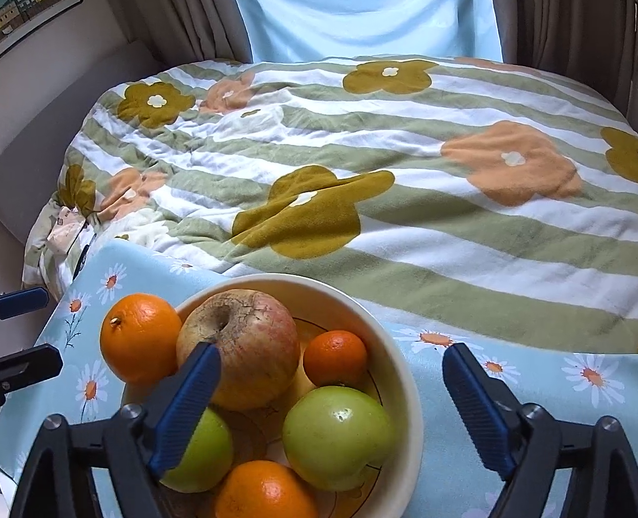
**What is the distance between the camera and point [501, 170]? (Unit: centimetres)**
47.2 cm

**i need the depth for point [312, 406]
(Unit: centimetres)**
13.0 cm

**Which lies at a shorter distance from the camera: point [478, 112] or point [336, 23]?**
point [478, 112]

